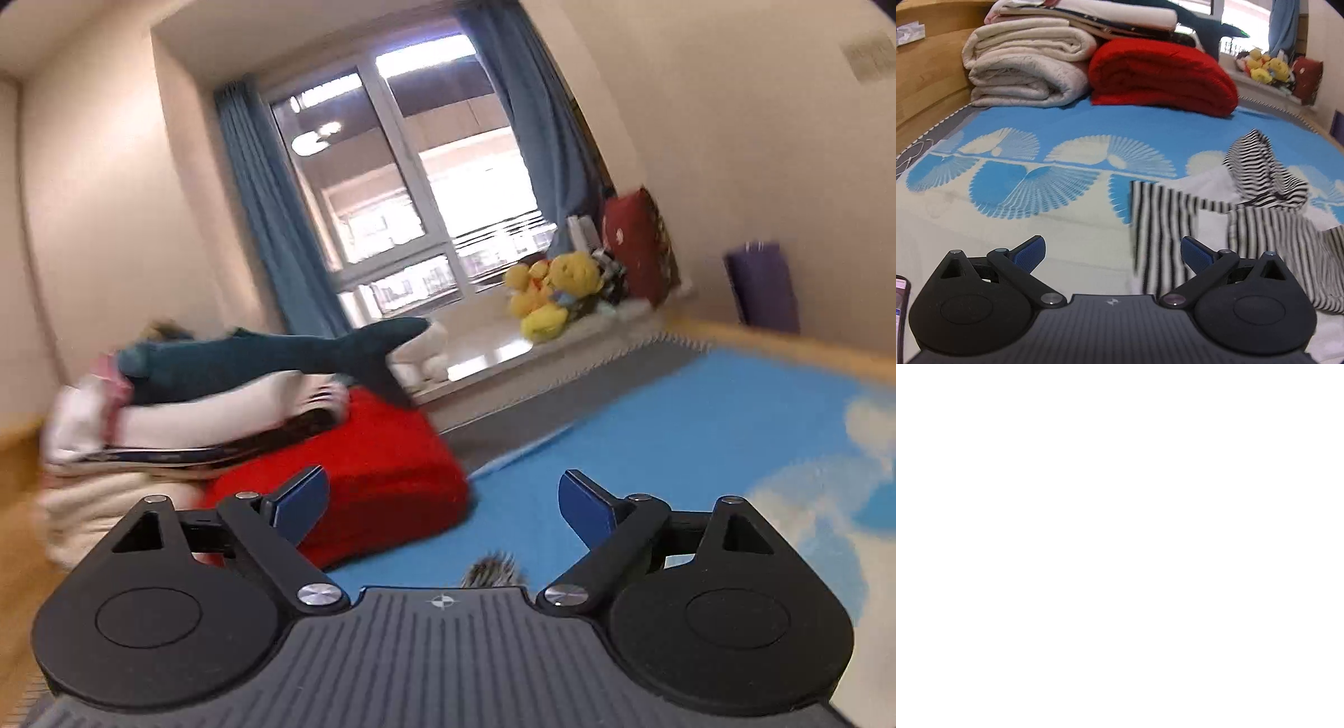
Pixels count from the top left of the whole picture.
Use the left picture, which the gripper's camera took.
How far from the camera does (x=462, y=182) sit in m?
1.976

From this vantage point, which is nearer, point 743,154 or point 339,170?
point 743,154

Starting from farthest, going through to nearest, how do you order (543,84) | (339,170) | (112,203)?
(339,170)
(543,84)
(112,203)

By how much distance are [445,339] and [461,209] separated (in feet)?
3.233

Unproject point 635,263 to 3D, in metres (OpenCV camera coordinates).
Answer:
(0.635, -0.374, 1.239)

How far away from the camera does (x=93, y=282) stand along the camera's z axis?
3.525 ft

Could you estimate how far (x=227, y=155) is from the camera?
1637 mm

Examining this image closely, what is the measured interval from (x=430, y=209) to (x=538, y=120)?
717mm

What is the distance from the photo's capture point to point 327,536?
748 mm

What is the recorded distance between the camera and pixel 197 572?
5.6 cm

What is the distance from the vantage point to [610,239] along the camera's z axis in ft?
4.377

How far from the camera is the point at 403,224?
6.683 feet

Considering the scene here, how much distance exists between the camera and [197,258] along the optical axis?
45.54 inches

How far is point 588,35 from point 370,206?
135.4cm

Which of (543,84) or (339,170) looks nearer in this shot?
(543,84)

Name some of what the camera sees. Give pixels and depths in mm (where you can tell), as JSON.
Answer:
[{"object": "window", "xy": [403, 167]}, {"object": "dark plush shark", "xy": [281, 352], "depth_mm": 897}]

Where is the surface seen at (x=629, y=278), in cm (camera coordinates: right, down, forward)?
(63.2, -33.6, 128.6)

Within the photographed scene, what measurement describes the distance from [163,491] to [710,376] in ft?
4.244
